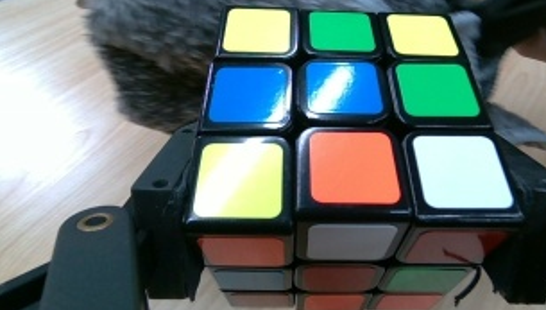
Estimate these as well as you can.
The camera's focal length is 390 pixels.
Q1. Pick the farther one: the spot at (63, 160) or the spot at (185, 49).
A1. spot at (63, 160)

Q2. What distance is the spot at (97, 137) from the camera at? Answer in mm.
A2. 260

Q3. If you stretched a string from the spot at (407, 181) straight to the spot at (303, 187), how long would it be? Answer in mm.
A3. 17

